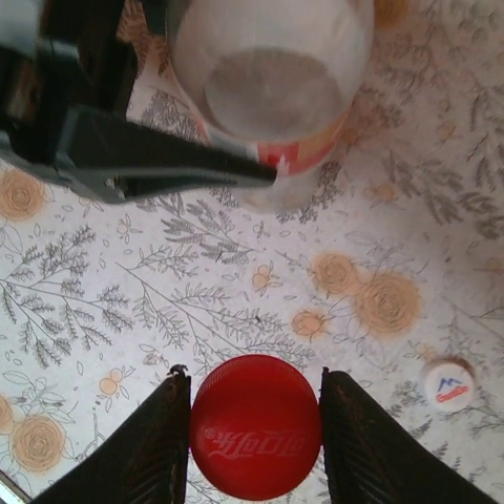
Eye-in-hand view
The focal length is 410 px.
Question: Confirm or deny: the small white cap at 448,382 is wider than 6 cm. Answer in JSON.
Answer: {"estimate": false}

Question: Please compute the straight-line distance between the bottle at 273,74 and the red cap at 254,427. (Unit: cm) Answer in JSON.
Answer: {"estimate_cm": 10.3}

